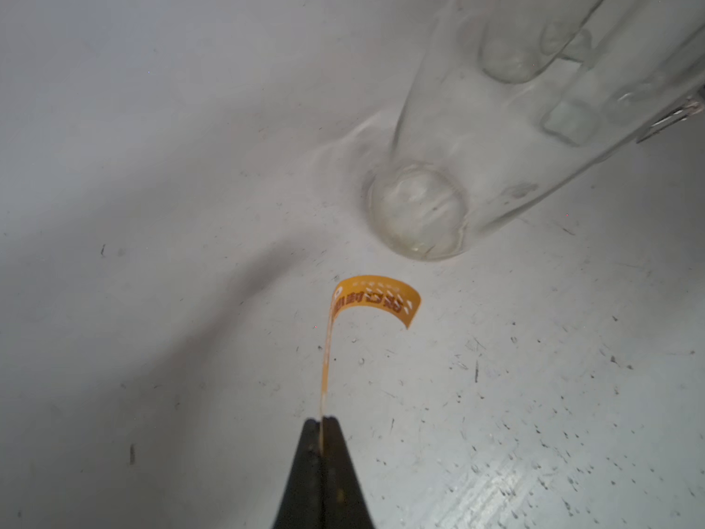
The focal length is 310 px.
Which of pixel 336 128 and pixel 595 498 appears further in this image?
pixel 336 128

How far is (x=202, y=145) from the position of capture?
0.220 meters

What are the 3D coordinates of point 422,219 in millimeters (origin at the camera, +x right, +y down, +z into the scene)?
(47, -30, 226)

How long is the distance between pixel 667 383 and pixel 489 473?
0.411ft

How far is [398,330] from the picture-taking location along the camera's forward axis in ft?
0.643

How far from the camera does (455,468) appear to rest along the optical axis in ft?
0.576

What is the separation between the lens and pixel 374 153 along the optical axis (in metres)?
0.240

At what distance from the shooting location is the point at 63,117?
0.691ft

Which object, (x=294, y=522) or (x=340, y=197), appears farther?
(x=340, y=197)

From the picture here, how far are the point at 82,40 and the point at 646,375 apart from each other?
1.543 ft

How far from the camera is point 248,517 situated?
15.2 cm

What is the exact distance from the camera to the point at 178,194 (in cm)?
20.4

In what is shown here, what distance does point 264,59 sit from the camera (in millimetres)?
259

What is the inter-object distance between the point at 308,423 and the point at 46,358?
169 millimetres

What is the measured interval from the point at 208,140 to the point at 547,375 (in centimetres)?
26.6

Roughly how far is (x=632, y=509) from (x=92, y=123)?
0.402 metres

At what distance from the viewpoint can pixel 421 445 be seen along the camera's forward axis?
176 millimetres

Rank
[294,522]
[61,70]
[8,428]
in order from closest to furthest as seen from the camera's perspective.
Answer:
[294,522] < [8,428] < [61,70]

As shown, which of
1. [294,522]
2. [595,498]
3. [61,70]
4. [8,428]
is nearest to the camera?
[294,522]

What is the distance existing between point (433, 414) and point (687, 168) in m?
0.283

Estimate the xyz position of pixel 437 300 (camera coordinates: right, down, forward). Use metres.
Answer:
(0.052, 0.021, 0.207)

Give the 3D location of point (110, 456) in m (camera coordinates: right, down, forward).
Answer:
(-0.122, 0.091, 0.150)

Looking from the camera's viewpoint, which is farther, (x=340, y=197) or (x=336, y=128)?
(x=336, y=128)
